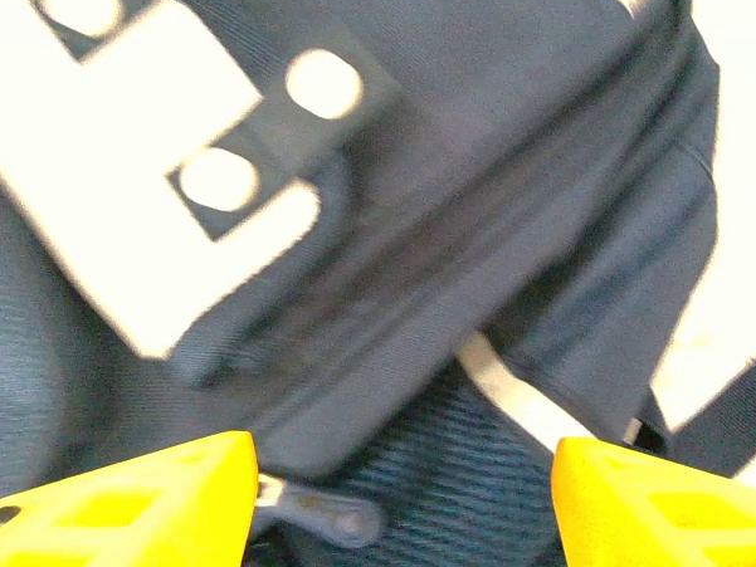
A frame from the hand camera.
Query: how much further does the gripper need to advance to be level with the dark strap
[millimeters] Use a full sentence.
Result: The approach depth from the fingertips to the dark strap is about 86 mm.
Query: Looking at the image, does the dark strap sit to the right of the end effector? Reply YES or NO.
Result: YES
